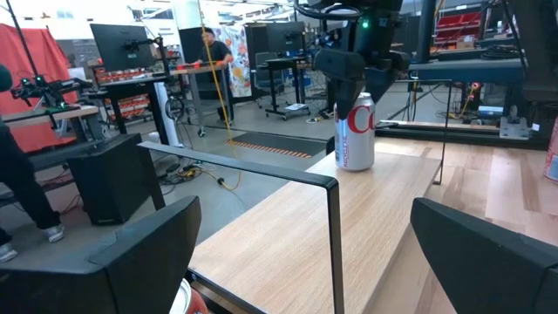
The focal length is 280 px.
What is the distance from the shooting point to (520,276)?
0.212ft

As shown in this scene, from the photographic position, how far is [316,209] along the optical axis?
37.7 cm

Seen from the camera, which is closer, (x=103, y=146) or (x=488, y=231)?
(x=488, y=231)

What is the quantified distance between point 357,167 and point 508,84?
0.478m

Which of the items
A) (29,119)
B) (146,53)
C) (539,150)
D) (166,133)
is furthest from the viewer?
(166,133)

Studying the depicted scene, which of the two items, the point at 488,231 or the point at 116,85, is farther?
the point at 116,85

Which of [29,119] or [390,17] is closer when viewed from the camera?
[390,17]

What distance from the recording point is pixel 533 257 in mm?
63

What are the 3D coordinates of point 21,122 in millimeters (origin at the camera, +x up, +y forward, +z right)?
(289, 2168, -2019)

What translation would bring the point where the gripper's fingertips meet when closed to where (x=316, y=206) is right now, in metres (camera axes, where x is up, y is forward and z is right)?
(-0.045, 0.277, 0.037)

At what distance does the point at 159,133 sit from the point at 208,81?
1376 millimetres

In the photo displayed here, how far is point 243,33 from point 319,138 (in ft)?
7.582

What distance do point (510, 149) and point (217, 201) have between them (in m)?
1.647

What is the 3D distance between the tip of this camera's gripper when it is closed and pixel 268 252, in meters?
0.216

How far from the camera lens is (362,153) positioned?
0.468 metres

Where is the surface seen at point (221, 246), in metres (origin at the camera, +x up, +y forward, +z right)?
(-0.102, 0.332, -0.070)

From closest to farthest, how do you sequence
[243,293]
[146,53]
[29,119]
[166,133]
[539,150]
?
[243,293] < [539,150] < [29,119] < [146,53] < [166,133]

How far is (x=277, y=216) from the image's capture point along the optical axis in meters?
0.374

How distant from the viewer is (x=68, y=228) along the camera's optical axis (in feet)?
7.066

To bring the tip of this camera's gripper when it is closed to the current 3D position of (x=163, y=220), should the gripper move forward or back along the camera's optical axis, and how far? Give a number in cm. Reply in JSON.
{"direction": "back", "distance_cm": 2.7}

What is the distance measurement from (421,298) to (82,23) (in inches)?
190.60

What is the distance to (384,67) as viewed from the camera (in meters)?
0.429

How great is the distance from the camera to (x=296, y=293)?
252 millimetres

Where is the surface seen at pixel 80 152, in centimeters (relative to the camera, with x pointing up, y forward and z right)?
(5.9, 217.2, -156.0)

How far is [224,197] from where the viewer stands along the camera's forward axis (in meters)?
1.929

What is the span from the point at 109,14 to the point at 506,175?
4878 mm

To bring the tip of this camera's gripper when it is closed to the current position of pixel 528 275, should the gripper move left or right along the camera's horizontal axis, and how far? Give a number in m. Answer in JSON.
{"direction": "right", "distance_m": 0.045}
